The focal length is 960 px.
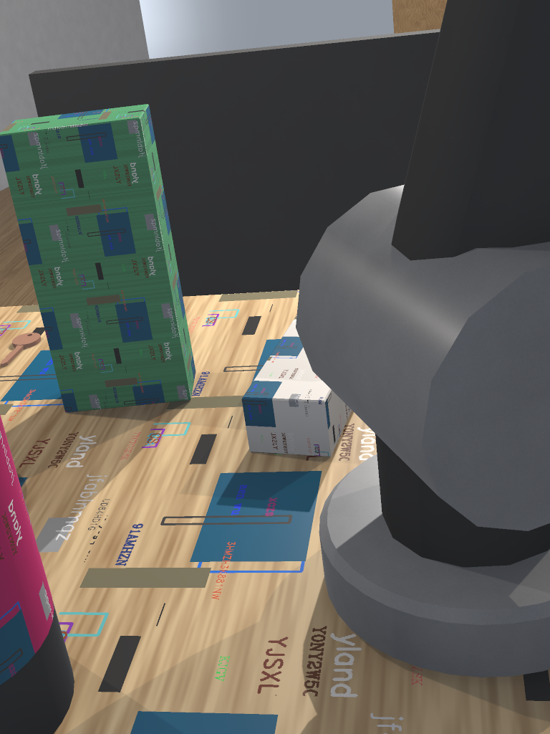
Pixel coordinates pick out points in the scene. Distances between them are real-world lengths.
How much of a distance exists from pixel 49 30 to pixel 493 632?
15.482 ft

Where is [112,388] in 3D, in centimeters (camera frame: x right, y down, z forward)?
(-10.6, 1.4, 62.6)

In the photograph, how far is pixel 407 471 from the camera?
0.390 meters

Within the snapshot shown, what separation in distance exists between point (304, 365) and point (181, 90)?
0.492 meters

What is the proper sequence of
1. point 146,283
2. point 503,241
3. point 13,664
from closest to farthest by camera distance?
point 503,241 < point 13,664 < point 146,283

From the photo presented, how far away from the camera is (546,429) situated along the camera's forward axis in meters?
0.347

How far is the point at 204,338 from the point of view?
71.5cm

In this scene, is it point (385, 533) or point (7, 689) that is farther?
point (385, 533)

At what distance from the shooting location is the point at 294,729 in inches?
14.73

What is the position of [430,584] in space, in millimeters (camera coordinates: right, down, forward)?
(63, 88, 387)

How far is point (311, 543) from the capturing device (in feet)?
1.567

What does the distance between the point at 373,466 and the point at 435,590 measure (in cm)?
9.6

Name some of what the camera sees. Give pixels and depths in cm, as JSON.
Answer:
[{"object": "box", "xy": [101, 256], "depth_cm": 58.5}]

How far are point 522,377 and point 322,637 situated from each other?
156 millimetres

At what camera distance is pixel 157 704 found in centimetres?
39.4

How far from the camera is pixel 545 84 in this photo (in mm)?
320

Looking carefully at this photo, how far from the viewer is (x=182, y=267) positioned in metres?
1.053
